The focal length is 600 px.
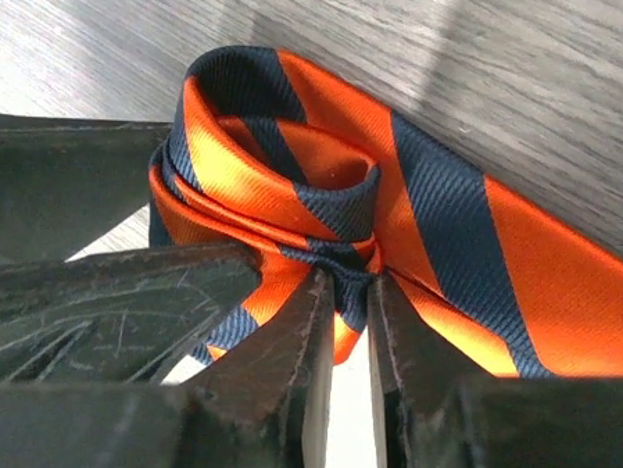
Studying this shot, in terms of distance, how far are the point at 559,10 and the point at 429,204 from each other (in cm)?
4.5

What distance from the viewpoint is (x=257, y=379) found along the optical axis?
0.08m

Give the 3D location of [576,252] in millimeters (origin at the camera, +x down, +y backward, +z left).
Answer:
(3, -108, -49)

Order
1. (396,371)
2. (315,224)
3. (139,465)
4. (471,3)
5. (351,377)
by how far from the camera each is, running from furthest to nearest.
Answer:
(351,377) → (315,224) → (471,3) → (396,371) → (139,465)

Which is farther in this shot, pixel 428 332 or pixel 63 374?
pixel 63 374

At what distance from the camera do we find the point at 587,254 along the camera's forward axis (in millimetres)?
107

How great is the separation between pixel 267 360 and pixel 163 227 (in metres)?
0.06

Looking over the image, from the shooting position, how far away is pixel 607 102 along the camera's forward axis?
9.7cm

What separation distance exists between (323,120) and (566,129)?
0.170ft

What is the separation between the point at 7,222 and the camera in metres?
0.16

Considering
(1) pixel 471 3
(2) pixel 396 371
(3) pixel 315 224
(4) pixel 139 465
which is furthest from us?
(3) pixel 315 224

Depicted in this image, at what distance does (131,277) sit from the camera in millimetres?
118

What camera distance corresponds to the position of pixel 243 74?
0.13 metres

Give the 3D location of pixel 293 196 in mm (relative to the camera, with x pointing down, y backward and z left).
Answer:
(-8, -122, 3)

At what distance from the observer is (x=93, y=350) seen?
0.406 ft

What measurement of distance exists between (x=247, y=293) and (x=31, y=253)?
70mm

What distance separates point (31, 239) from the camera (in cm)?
16.5

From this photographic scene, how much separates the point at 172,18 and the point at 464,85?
0.08 metres

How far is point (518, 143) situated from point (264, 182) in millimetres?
50

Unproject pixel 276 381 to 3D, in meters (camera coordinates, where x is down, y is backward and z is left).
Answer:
(0.019, -0.081, 0.004)

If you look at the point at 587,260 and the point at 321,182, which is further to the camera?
the point at 321,182

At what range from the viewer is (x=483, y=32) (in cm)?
10.4

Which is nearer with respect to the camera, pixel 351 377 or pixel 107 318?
pixel 107 318
